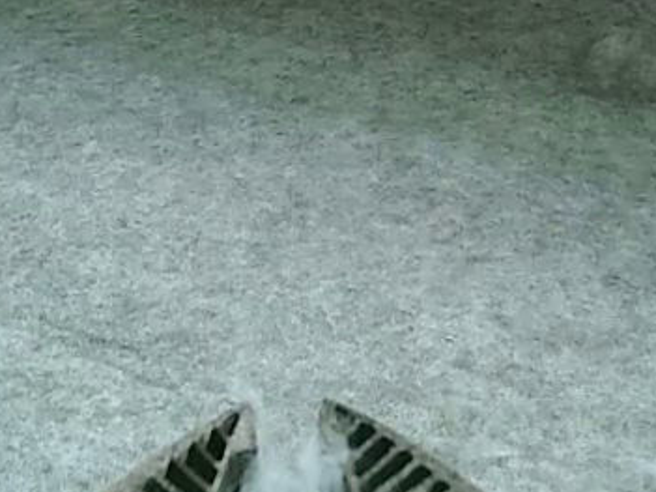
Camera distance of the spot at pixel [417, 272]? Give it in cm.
27.6 cm.
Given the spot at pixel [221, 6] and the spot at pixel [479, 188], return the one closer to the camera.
The spot at pixel [479, 188].
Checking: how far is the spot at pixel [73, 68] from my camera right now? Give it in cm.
34.7 cm.
